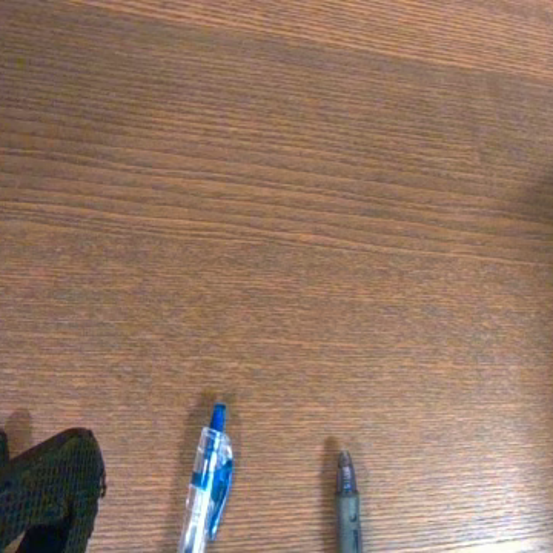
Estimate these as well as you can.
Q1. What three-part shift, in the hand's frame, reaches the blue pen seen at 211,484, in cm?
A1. left 5.7 centimetres, down 9.4 centimetres and forward 7.5 centimetres

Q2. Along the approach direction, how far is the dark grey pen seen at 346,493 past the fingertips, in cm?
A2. about 8.3 centimetres

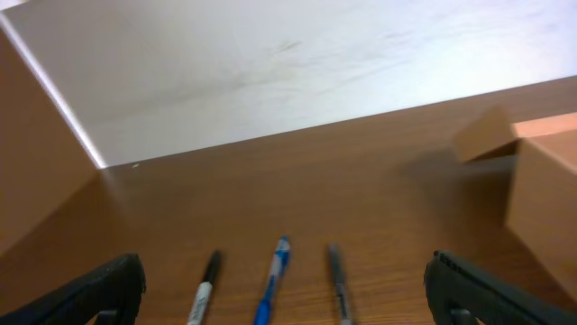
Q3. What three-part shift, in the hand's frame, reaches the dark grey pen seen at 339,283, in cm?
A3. right 4.8 centimetres, down 15.5 centimetres and forward 13.2 centimetres

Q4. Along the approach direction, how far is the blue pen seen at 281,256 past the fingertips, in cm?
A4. about 17.2 centimetres

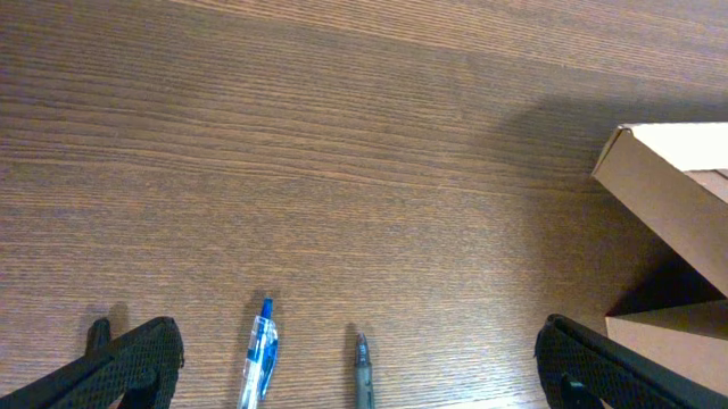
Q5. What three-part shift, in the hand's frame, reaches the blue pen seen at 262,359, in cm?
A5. left 5.6 centimetres, down 9.3 centimetres and forward 7.4 centimetres

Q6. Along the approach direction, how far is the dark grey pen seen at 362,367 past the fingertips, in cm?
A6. about 8.2 centimetres

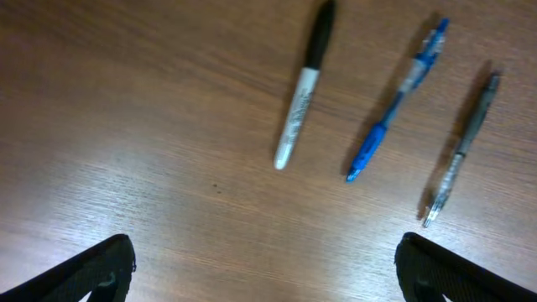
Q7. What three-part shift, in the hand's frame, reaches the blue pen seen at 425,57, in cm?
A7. right 11.7 centimetres, up 4.7 centimetres and forward 14.2 centimetres

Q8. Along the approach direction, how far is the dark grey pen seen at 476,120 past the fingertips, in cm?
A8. about 13.5 centimetres

